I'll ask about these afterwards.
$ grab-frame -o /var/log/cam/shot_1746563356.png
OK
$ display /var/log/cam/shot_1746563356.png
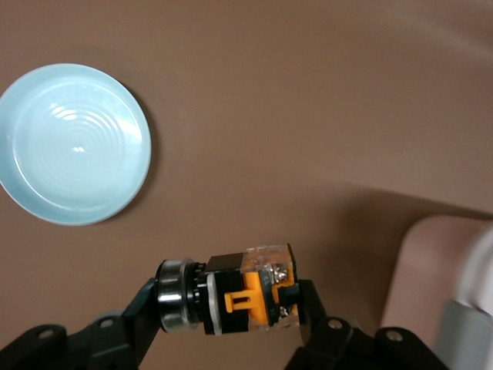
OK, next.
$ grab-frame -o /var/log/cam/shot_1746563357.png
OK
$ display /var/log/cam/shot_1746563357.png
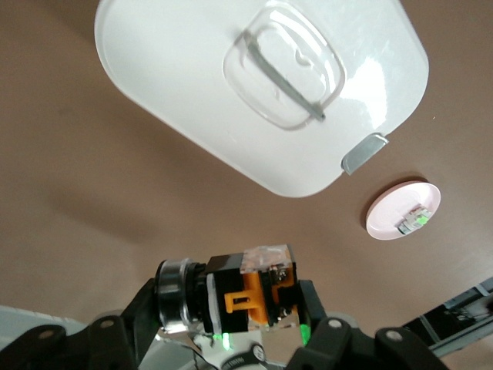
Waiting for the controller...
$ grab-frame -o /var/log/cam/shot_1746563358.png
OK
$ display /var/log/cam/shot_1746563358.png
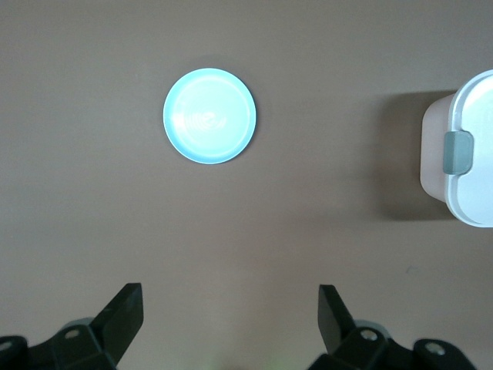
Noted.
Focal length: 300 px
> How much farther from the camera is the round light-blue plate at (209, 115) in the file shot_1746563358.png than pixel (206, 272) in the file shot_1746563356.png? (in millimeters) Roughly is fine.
460 mm
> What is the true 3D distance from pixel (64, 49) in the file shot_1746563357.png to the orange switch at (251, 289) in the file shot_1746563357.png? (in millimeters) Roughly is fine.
approximately 410 mm
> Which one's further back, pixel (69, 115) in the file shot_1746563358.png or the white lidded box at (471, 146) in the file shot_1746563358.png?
pixel (69, 115) in the file shot_1746563358.png
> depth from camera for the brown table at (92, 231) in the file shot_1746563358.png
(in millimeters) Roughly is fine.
approximately 655 mm
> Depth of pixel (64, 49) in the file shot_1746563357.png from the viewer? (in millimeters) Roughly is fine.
approximately 381 mm
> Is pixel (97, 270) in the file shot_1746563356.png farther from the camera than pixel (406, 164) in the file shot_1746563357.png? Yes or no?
no
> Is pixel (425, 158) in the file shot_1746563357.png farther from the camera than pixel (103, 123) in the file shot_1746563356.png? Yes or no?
yes
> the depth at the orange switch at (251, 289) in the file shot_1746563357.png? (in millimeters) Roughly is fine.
approximately 135 mm
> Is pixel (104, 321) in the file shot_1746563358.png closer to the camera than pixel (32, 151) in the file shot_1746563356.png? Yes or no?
yes
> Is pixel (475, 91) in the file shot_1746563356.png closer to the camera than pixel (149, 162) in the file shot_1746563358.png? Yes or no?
yes
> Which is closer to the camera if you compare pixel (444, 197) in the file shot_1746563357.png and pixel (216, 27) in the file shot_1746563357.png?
pixel (216, 27) in the file shot_1746563357.png
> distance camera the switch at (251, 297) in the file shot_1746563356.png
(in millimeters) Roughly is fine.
approximately 134 mm
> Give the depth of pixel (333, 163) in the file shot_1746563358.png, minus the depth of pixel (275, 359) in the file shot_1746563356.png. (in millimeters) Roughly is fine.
221 mm
